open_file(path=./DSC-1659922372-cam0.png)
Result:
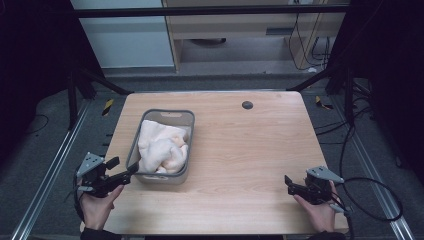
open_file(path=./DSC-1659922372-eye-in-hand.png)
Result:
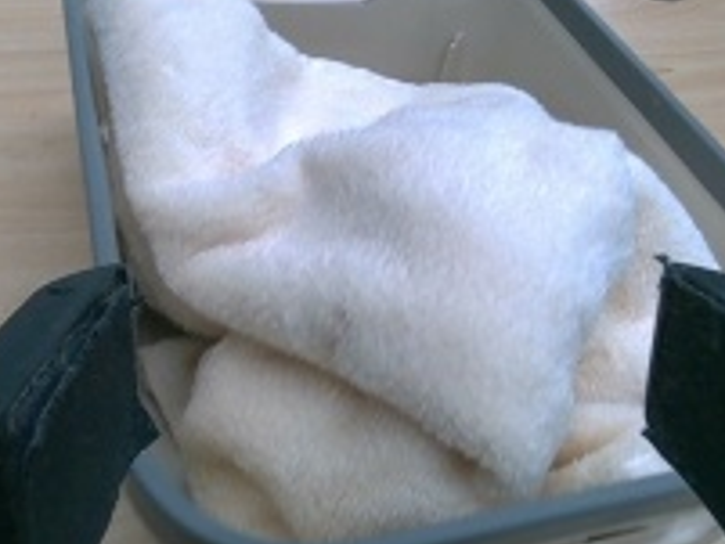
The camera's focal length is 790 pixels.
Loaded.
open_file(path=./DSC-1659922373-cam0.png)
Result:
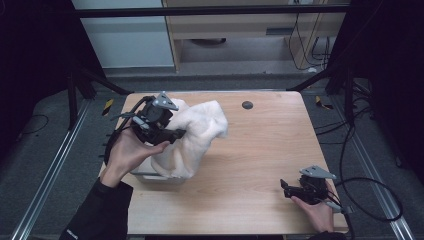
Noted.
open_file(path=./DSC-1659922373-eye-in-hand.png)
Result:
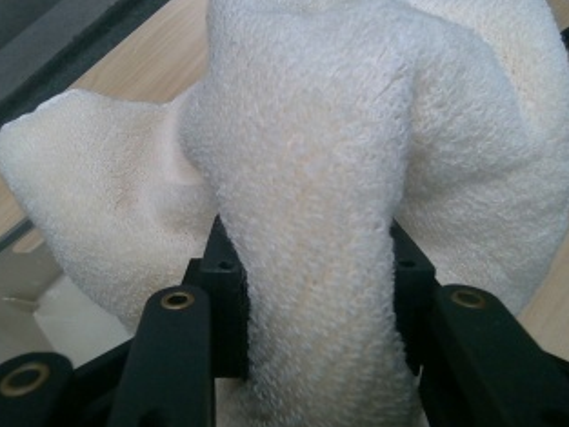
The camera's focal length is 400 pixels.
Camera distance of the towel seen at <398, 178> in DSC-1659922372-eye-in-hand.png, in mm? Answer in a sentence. I'd estimate 191 mm.
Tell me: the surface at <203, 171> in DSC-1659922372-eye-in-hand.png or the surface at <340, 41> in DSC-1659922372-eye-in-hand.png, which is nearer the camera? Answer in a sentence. That would be the surface at <203, 171> in DSC-1659922372-eye-in-hand.png.
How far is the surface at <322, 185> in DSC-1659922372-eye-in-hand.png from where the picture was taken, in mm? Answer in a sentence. That's 204 mm.
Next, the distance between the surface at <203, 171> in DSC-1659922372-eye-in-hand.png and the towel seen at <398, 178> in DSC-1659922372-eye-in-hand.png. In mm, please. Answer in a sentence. It's about 59 mm.
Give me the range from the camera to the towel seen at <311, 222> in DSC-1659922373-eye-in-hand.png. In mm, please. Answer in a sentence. The towel seen at <311, 222> in DSC-1659922373-eye-in-hand.png sits about 76 mm away.
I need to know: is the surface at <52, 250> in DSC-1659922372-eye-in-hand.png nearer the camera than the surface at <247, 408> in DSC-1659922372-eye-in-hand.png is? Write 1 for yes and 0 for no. 0
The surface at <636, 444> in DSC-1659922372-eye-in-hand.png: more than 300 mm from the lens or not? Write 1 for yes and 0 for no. 0
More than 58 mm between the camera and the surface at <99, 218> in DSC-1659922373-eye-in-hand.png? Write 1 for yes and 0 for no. 1
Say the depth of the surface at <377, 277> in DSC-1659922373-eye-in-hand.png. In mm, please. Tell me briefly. Somewhere near 75 mm.
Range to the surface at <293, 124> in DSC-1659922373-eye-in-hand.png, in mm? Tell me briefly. 78 mm or so.
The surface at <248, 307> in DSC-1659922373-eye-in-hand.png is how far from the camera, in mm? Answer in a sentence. That's 81 mm.
